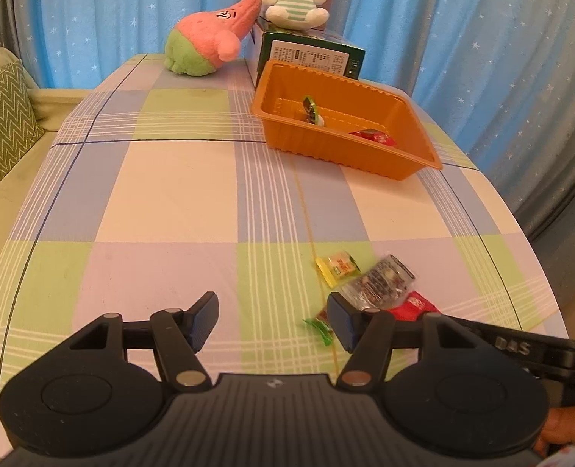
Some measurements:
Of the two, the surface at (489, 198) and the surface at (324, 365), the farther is the surface at (489, 198).
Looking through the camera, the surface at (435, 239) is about 34 centimetres away.
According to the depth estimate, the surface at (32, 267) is 19 centimetres from the camera.
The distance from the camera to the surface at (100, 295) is 20 centimetres.
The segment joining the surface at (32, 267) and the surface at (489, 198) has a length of 72 centimetres.
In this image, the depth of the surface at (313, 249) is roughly 29 centimetres.
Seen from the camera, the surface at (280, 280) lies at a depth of 26 centimetres.
